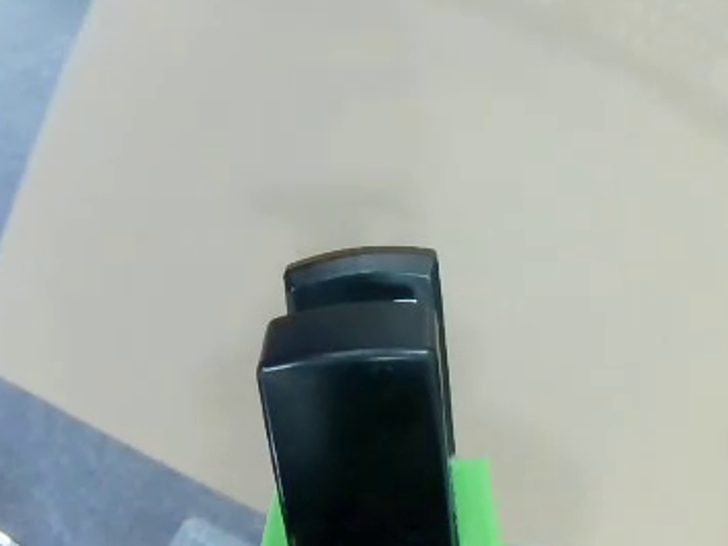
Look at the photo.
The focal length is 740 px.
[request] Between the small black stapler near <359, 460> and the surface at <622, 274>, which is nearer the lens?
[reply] The small black stapler near <359, 460>.
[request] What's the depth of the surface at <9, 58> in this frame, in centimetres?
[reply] 136.6cm.
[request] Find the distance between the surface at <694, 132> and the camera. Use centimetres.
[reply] 39.5cm.
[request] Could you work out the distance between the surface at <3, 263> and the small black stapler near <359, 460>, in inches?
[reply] 15.7in.
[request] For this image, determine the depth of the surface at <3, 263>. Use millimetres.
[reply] 435mm.
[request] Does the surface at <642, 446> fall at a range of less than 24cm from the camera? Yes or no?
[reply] No.
